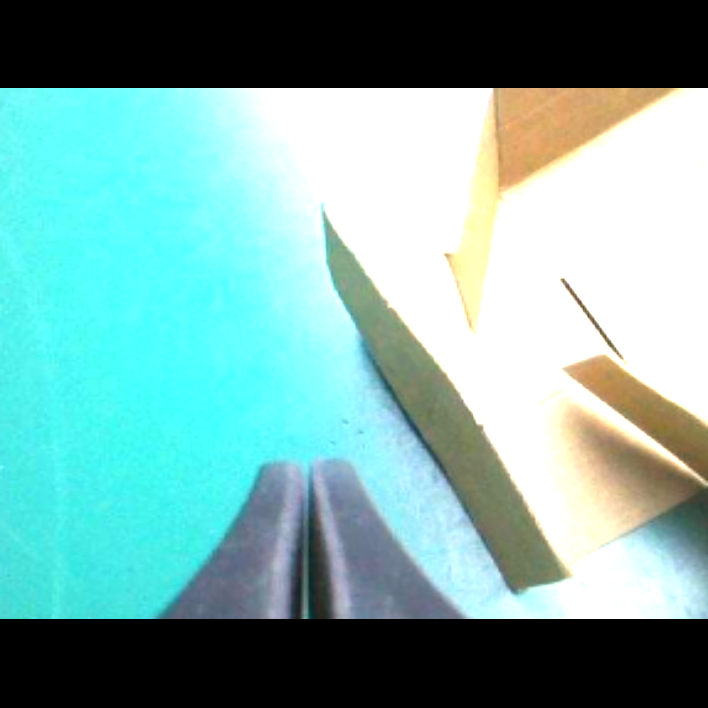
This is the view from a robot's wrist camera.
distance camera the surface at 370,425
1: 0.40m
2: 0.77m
1: 0.40m
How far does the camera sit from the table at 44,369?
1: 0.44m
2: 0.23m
1: 0.44m
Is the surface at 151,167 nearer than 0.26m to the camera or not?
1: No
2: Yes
1: No
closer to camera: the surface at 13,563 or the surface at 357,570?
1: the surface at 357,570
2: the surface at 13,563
1: the surface at 357,570
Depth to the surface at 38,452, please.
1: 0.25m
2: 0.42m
2: 0.42m
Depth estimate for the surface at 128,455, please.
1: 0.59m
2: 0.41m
2: 0.41m
